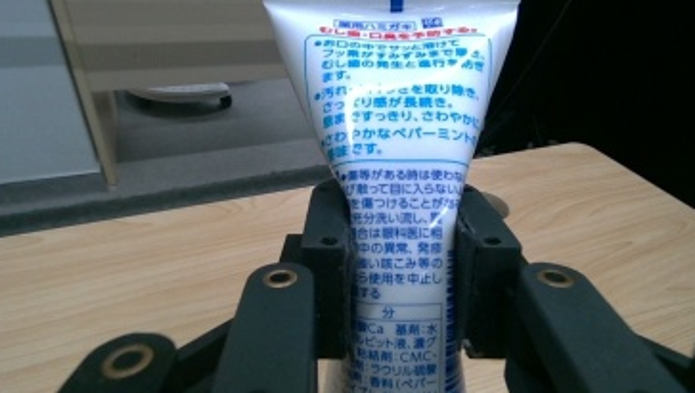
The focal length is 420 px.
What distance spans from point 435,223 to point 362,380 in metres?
0.04

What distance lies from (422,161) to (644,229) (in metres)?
0.47

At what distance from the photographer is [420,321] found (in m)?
0.09

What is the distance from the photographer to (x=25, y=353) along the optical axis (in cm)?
27.1

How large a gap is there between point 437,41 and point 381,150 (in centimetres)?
2.8

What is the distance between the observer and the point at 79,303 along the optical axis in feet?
1.00

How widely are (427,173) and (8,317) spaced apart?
338mm

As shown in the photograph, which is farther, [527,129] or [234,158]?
[234,158]

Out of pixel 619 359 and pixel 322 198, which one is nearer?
pixel 619 359

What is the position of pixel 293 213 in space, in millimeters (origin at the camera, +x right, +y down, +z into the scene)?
(-53, 17, 410)

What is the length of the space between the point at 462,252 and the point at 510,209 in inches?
15.61

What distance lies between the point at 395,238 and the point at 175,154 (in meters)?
1.50

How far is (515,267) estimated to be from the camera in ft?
0.25

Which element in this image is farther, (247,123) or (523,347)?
(247,123)

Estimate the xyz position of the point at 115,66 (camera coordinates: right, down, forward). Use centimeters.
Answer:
(-62.9, -35.4, 111.9)

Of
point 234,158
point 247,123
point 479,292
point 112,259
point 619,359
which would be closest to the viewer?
point 619,359

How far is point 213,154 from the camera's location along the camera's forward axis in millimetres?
1467

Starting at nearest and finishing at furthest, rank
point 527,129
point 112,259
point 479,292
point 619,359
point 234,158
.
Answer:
point 619,359 → point 479,292 → point 112,259 → point 527,129 → point 234,158

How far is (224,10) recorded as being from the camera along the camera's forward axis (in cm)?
115.3

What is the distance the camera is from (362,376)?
0.09m

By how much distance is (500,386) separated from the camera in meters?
0.29

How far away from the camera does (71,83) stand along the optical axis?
1084mm

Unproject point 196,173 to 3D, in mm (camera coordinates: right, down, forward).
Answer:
(-498, -76, 1368)
